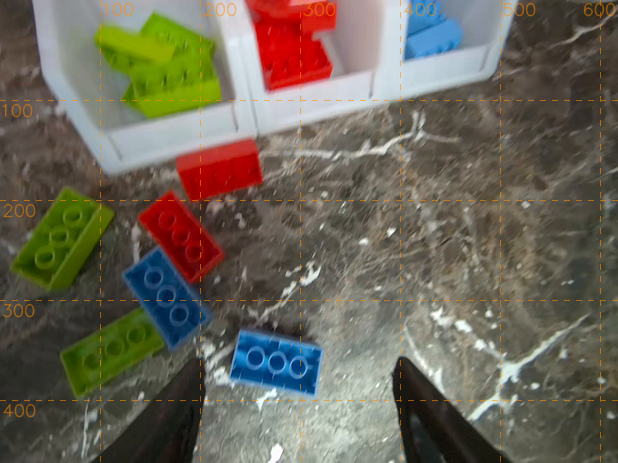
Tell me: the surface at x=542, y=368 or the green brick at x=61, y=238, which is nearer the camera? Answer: green brick at x=61, y=238
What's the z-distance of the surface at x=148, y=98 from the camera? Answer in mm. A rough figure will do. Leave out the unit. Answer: 193
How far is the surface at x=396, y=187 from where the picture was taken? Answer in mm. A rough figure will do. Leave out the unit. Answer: 257
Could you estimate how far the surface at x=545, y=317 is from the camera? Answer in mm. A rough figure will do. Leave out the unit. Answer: 256
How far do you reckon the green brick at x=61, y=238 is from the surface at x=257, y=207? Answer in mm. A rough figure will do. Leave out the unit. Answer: 150
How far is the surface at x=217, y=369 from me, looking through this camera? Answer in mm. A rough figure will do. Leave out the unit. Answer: 206
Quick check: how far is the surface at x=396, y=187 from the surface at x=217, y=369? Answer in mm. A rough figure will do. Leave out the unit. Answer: 218
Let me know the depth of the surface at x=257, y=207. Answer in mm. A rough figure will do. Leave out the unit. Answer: 232
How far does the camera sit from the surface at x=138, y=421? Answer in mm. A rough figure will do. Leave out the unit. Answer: 65
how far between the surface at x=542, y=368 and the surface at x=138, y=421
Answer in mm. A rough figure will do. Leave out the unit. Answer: 317
